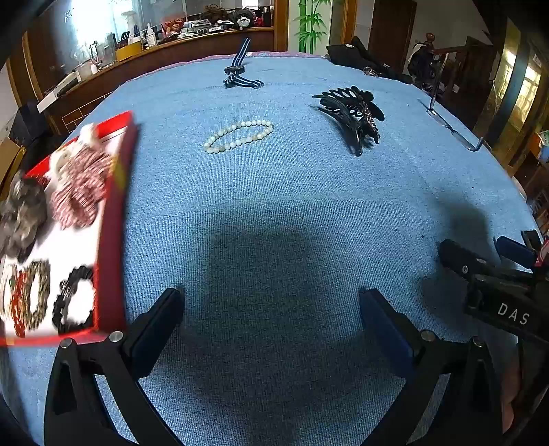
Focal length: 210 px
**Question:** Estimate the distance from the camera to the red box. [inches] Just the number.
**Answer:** 5.6

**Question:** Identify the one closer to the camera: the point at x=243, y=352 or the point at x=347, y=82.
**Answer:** point at x=243, y=352

